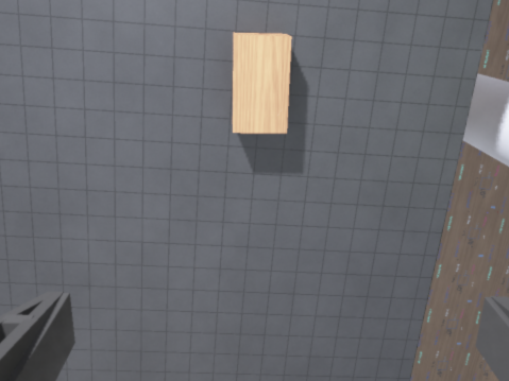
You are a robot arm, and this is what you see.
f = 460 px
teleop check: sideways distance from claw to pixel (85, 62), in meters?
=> 0.122 metres to the left
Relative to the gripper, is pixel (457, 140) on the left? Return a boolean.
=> false
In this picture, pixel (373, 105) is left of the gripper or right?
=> right
